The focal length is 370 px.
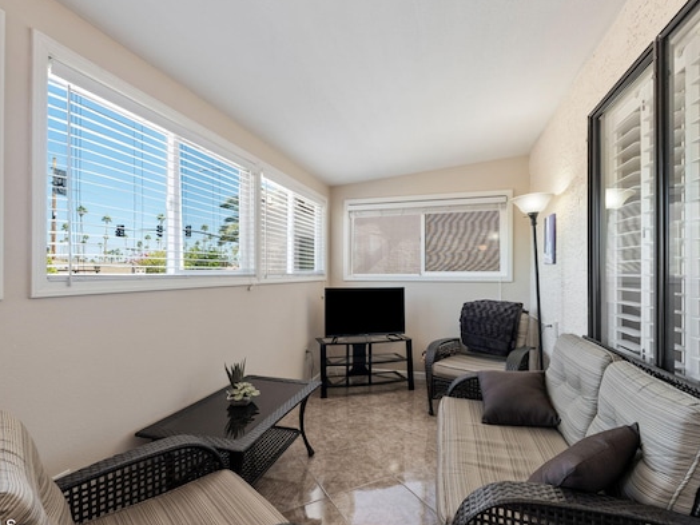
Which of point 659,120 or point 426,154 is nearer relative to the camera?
point 659,120

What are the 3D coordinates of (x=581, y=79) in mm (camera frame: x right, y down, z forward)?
(1582, -1249, 2581)

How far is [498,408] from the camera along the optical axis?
6.92ft

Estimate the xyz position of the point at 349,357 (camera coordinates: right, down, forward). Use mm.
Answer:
(-9, 1126, 4421)

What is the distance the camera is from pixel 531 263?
13.7 feet

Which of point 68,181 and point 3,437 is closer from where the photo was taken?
point 3,437

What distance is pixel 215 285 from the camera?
258cm

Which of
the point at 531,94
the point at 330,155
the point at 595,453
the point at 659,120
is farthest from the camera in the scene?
the point at 330,155

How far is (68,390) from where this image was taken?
1602 mm

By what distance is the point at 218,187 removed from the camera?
2726mm

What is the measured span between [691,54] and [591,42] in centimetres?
91

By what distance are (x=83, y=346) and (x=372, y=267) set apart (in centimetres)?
348

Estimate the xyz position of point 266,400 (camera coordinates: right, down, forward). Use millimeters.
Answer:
(-519, 855, 2309)

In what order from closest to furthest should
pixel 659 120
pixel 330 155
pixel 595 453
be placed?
pixel 595 453
pixel 659 120
pixel 330 155

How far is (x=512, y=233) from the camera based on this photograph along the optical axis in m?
4.27

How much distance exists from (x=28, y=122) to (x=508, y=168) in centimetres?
427

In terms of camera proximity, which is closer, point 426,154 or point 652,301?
point 652,301

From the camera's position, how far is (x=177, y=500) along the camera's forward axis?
55.1 inches

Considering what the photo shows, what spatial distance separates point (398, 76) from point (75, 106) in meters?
1.74

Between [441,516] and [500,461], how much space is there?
487 mm

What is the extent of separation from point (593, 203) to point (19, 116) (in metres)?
3.03

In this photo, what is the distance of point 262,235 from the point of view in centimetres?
327

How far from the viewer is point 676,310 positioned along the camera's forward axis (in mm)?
1555
